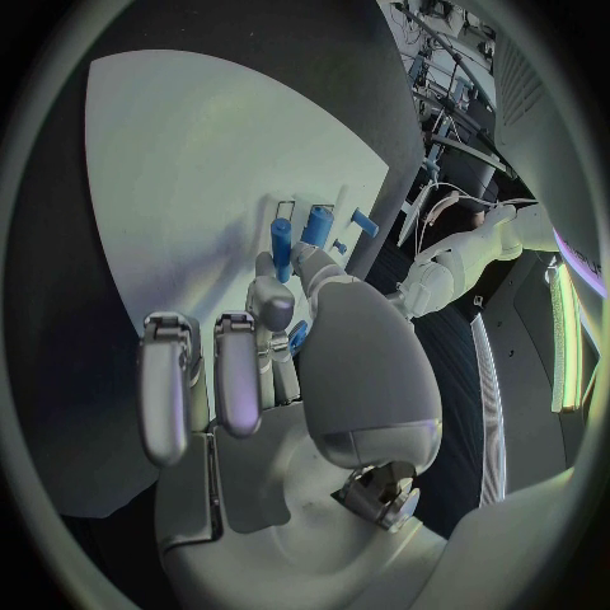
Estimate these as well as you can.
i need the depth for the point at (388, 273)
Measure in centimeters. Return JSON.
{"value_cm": 189.5}

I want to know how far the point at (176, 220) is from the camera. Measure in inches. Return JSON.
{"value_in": 3.1}

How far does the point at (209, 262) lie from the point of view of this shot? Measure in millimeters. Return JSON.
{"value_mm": 114}

